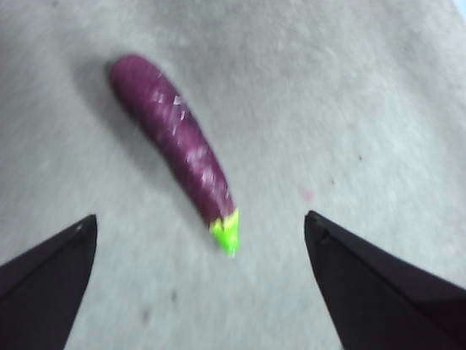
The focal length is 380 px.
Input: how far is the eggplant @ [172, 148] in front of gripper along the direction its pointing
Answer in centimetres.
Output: 15.0 centimetres.
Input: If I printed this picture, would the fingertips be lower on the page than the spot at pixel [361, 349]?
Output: No.
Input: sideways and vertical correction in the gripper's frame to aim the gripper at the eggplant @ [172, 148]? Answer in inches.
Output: Left: 0.9 inches / down: 1.1 inches.
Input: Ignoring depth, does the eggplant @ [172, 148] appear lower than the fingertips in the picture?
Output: No.
